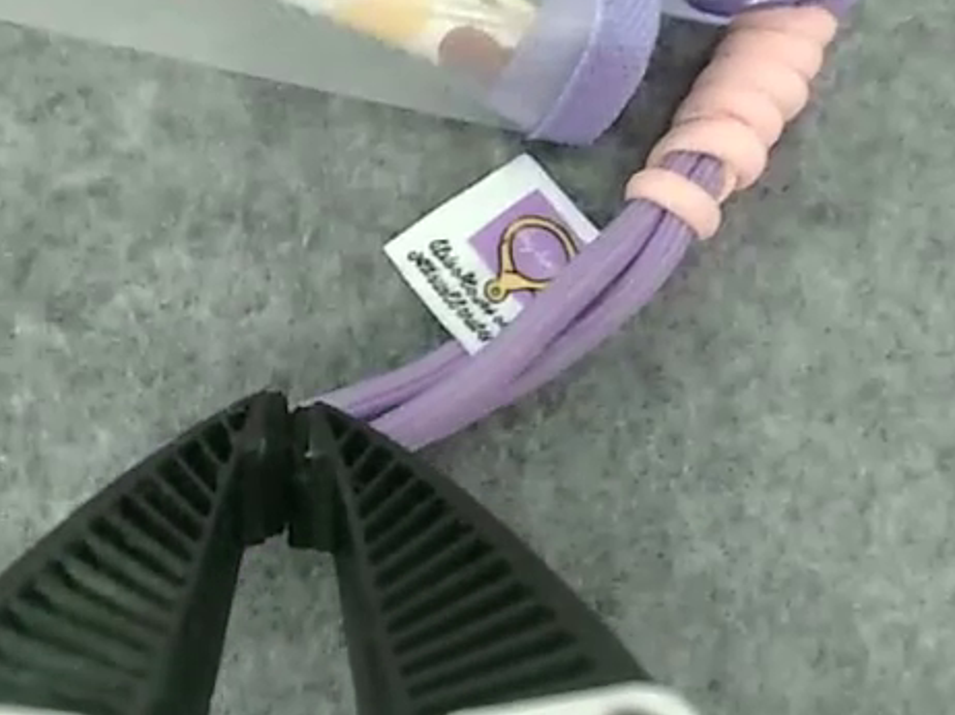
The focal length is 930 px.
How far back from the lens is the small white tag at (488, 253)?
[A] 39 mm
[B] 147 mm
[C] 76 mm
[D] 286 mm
B
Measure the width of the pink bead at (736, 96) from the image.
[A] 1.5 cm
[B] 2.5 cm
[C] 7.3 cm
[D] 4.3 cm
A
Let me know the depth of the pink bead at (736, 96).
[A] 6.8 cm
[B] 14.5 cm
B
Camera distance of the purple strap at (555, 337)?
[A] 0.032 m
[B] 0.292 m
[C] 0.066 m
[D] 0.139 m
D
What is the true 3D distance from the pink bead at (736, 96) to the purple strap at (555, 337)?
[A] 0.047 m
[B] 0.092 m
A
